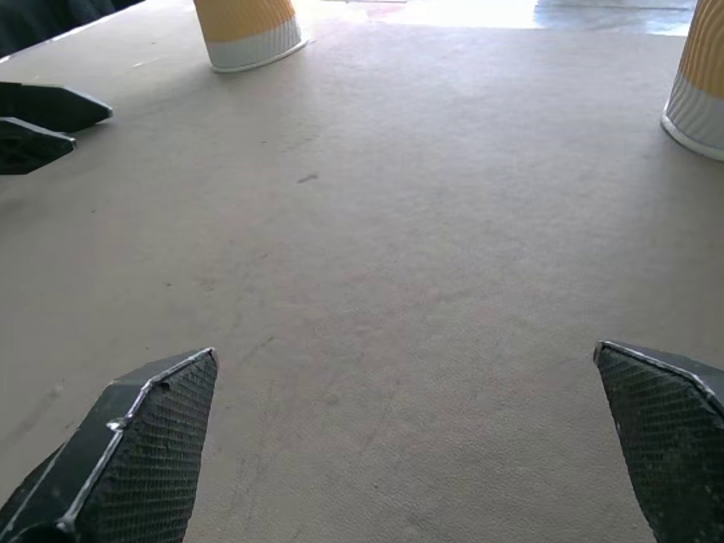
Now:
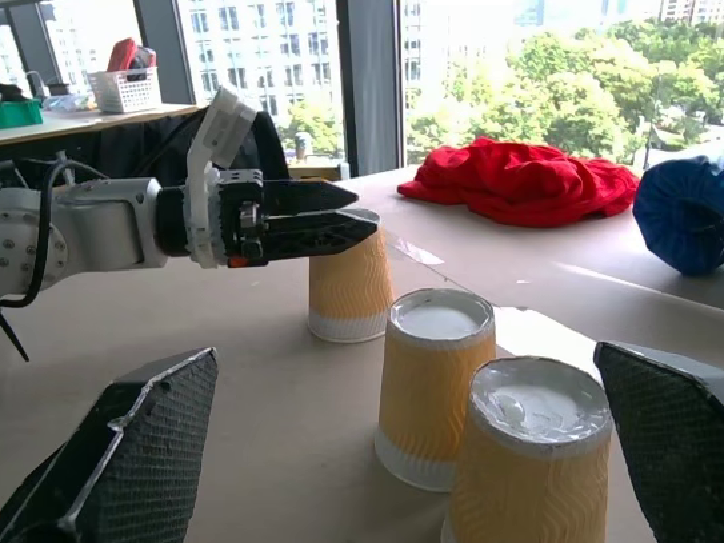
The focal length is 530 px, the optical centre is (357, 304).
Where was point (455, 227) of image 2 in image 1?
out of view
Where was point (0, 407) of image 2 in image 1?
out of view
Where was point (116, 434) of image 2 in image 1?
on the gripper
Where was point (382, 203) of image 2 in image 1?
out of view
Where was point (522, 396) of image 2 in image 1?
out of view
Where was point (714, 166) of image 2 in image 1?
out of view
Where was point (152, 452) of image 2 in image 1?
on the gripper
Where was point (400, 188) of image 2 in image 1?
out of view
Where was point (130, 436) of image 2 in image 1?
on the gripper
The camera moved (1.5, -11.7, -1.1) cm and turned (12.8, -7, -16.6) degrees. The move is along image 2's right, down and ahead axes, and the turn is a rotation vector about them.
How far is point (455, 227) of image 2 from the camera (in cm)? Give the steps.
Same point in image 1: out of view, so can't triangulate
Depth ≈ 61.2 cm
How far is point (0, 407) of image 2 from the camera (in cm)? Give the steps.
Same point in image 1: out of view, so can't triangulate
Depth ≈ 34.7 cm
